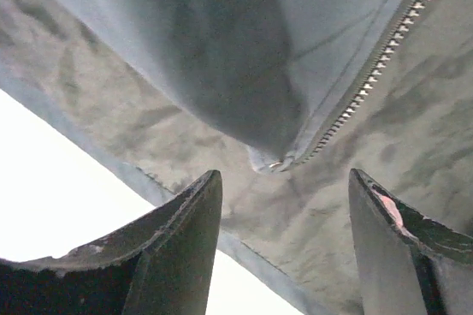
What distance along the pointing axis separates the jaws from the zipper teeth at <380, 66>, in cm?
The zipper teeth at <380, 66>: 2.8 centimeters.
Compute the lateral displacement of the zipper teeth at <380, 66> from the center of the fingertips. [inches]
My estimate is 1.4 inches right.
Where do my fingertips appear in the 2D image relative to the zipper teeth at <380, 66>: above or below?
In the 2D image, the fingertips are below the zipper teeth at <380, 66>.
